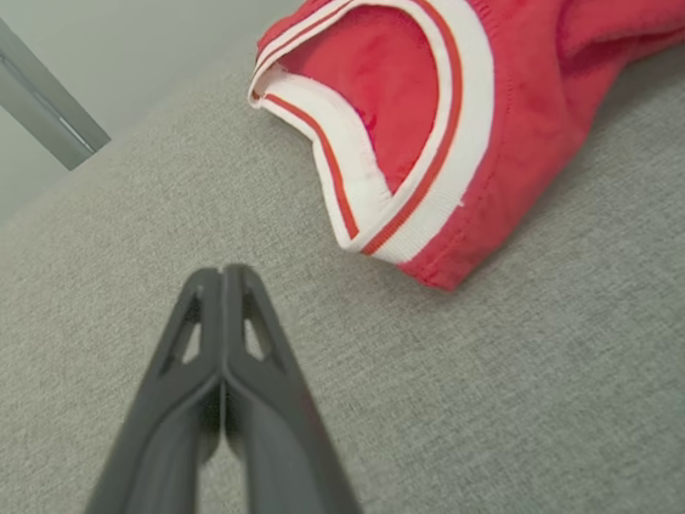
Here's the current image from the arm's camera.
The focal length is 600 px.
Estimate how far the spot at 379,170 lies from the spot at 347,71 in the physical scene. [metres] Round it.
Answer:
0.06 metres
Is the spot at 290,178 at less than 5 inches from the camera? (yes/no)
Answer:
no
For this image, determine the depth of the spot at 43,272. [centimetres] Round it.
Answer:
32 centimetres
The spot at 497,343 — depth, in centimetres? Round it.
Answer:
19 centimetres
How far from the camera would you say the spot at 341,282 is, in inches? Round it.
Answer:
9 inches
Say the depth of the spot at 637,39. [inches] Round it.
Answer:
8 inches
